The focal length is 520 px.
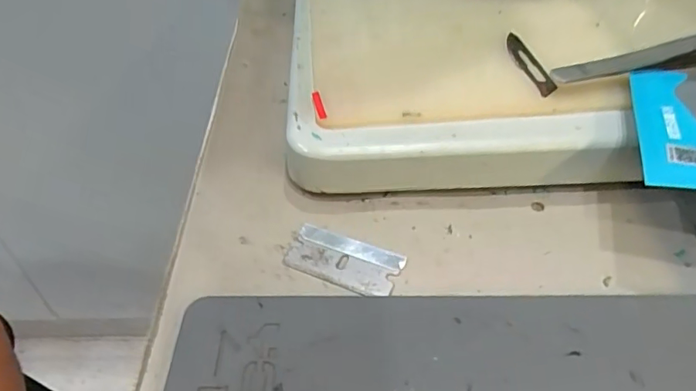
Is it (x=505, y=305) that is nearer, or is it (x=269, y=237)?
(x=505, y=305)

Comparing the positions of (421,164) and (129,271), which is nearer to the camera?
(421,164)

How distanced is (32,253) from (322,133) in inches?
33.35

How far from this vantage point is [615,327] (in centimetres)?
15.6

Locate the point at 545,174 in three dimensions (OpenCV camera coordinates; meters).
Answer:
(0.072, -0.008, 0.195)

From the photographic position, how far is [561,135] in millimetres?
189

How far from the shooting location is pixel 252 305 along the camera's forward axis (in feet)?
0.539

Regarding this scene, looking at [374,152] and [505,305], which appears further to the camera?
[374,152]

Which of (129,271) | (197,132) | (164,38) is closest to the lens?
(164,38)

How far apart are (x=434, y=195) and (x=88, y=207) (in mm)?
789

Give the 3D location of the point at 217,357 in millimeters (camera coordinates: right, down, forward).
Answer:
(-38, 47, 151)

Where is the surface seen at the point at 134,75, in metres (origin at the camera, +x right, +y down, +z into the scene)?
(-0.290, -0.163, 0.691)

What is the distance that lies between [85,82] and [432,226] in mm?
668

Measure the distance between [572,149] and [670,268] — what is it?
49mm

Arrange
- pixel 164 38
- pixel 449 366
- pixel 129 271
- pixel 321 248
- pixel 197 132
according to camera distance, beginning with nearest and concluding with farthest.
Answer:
pixel 449 366 → pixel 321 248 → pixel 164 38 → pixel 197 132 → pixel 129 271

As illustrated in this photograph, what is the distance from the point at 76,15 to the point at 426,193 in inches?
23.19

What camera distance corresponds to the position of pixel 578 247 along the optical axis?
0.597ft

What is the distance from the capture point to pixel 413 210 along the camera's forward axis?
19.5 cm

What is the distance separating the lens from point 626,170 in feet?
0.636

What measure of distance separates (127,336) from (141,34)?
704 millimetres

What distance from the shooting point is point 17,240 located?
839 mm

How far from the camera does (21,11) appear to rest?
609 mm

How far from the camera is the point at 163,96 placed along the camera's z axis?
0.723 meters
